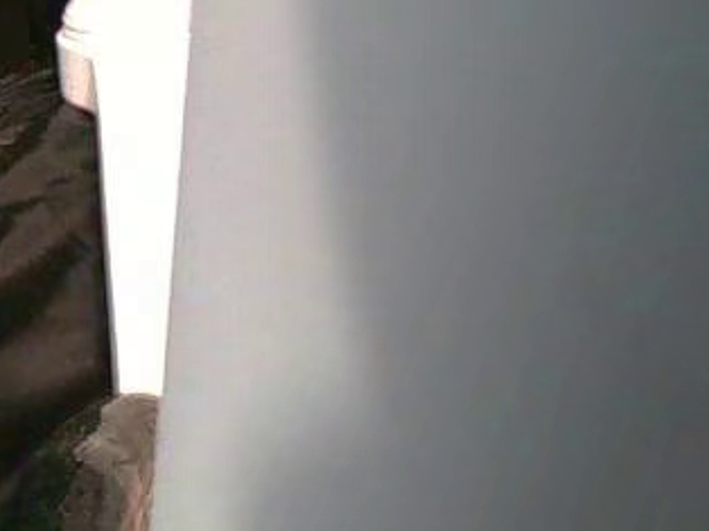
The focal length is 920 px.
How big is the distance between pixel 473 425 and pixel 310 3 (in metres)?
0.02

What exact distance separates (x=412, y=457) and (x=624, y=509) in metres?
0.01

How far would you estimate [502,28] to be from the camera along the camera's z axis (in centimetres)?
4.5

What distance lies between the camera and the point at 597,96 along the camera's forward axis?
0.149 ft

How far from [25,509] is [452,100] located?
0.163 ft

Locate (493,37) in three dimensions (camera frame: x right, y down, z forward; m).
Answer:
(0.007, -0.011, 0.046)

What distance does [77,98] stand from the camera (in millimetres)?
490

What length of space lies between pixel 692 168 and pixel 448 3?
0.046 ft

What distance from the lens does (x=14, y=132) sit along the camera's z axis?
1.494ft

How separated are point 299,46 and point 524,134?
0.01 meters

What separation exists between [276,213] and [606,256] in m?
0.02

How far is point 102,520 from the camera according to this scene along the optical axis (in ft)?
0.23

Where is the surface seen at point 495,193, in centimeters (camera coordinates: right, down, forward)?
(0.7, -0.4, 4.8)

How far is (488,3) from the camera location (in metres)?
0.04

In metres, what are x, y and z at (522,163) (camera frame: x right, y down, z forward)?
(0.008, -0.005, 0.047)

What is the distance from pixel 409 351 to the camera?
1.98 inches

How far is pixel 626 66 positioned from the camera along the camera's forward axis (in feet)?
0.15

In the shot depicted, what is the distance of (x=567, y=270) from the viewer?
0.05 meters
